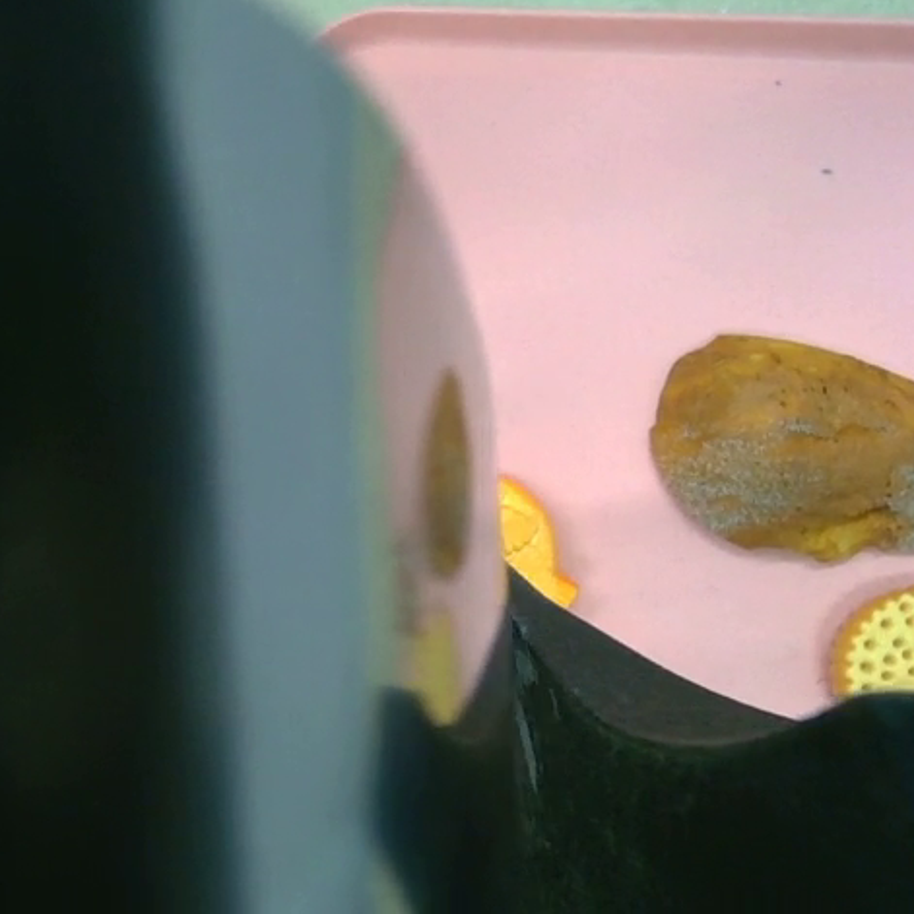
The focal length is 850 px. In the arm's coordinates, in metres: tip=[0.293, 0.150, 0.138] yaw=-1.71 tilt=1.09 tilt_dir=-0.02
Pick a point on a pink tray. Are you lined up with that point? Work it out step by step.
Pink tray: pixel (854, 187)
Where the gripper would land, going straight down: (418, 577)
Error right in the picture ≈ 0.136 m
Error up in the picture ≈ 0.117 m
Picture right, in the arm's axes = (cos(yaw), sin(yaw)) = (cos(-1.71), sin(-1.71)) = (-0.139, -0.990)
Picture up, in the arm's axes = (-sin(yaw), cos(yaw)) = (0.990, -0.139)
Move = error right × picture right + error up × picture up = 0.136 × (-0.139, -0.990) + 0.117 × (0.990, -0.139) = (0.097, -0.151) m
Goal = tip + move = (0.293, 0.150) + (0.097, -0.151) = (0.390, -0.001) m
Length of the move = √(0.097² + (-0.151)²) = 0.179 m
Lined up (within 0.02 m)? 0.179 ≥ 0.02, so no
